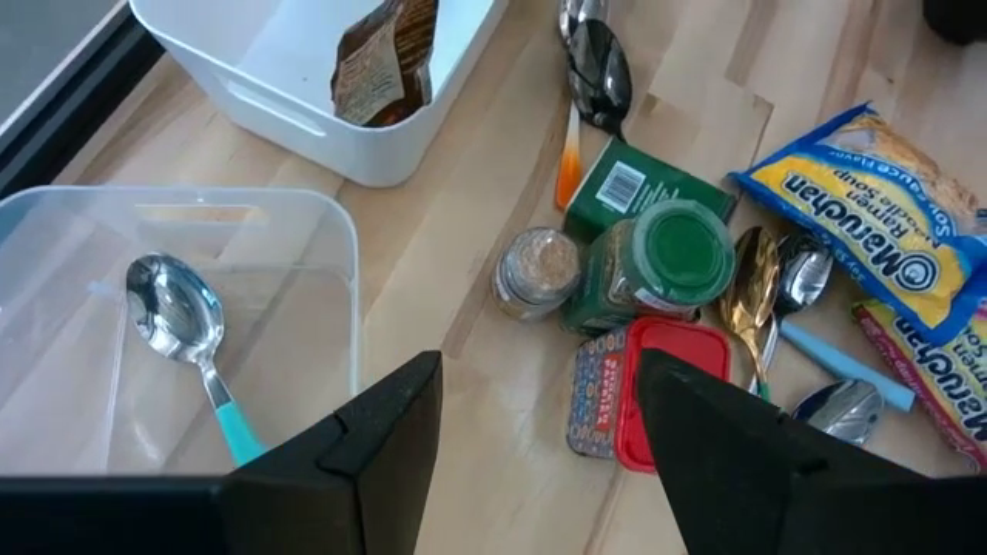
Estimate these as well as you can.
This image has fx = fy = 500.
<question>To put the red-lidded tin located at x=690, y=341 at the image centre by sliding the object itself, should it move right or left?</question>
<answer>left</answer>
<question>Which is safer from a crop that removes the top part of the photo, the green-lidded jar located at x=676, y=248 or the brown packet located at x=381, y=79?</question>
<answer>the green-lidded jar</answer>
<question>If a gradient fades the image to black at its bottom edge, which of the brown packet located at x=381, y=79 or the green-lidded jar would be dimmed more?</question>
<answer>the green-lidded jar</answer>
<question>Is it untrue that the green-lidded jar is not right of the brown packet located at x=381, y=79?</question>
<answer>yes</answer>
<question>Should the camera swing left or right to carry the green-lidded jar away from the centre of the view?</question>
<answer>left</answer>
